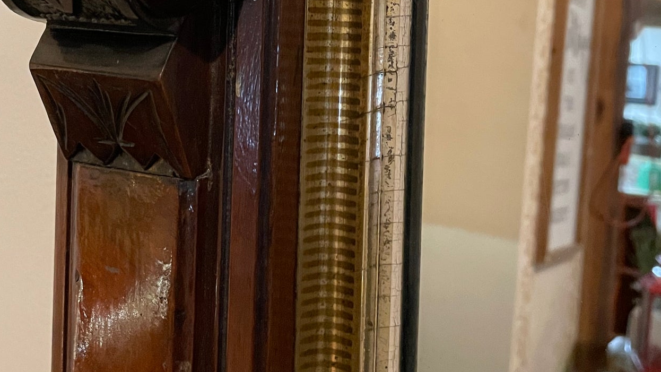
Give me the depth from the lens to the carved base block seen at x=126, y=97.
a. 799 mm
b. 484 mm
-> b
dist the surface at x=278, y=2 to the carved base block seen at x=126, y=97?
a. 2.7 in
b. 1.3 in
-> a
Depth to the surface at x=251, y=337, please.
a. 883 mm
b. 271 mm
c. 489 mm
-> c
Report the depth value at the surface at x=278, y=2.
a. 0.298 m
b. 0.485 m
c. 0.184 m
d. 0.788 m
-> b
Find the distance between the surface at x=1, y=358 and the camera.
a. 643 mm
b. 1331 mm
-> a
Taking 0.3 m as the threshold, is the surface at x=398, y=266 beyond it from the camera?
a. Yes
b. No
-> a
